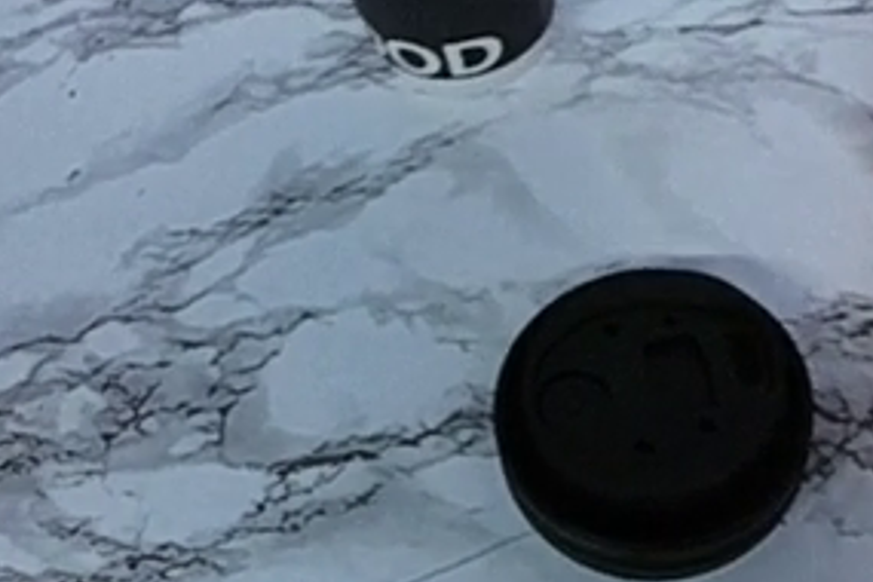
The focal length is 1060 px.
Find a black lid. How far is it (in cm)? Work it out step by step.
Pixel: (650, 405)
Edge pixels: (494, 424), (810, 424)
Span in the image = 810 − 494 = 316 px
Real span ≈ 8.6 cm
Depth = focal length × real span ÷ span in the image = 1060 × 8.6 ÷ 316 = 28.8 cm
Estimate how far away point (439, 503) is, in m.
0.303
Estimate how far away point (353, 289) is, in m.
0.332
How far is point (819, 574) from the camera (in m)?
0.282
